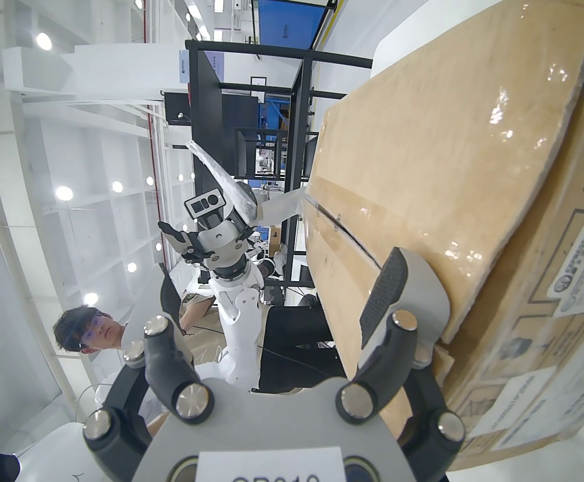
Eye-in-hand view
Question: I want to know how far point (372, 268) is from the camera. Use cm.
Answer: 13.7 cm

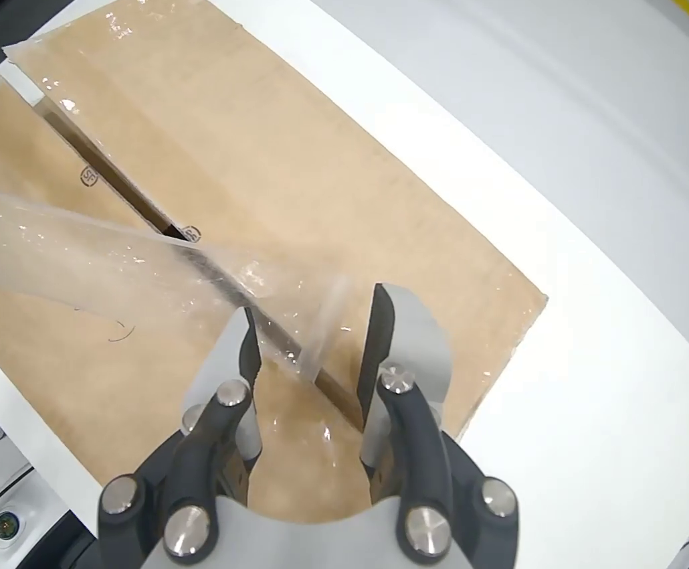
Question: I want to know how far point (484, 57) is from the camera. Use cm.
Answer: 112.7 cm

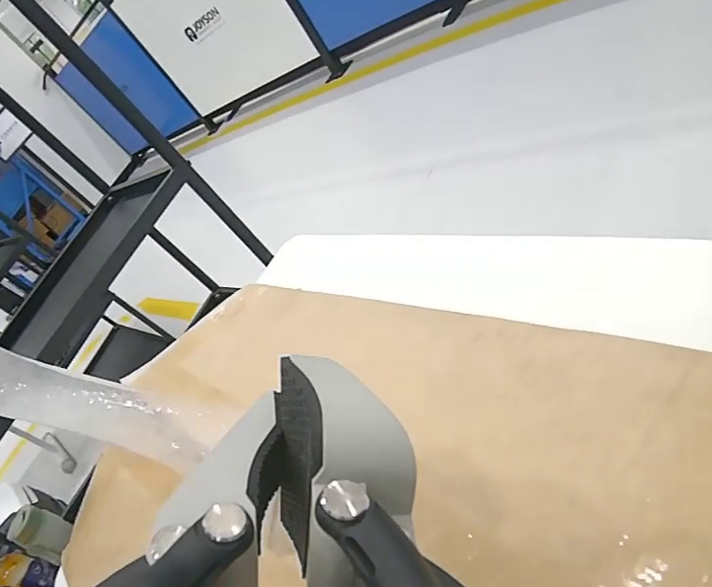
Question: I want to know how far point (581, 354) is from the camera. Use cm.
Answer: 17.4 cm

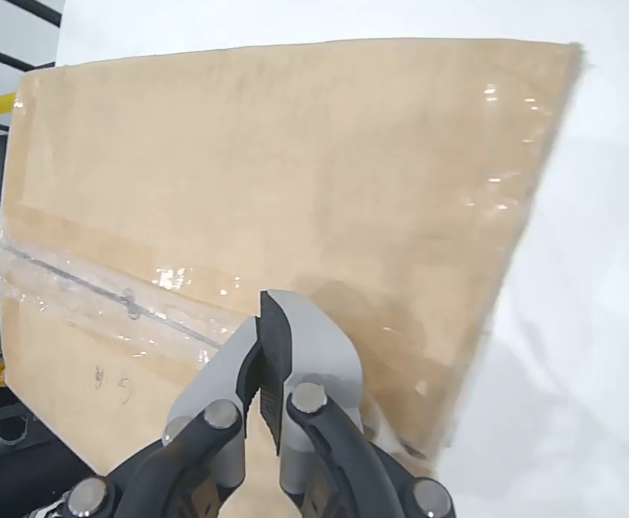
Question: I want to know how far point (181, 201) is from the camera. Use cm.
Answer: 14.9 cm

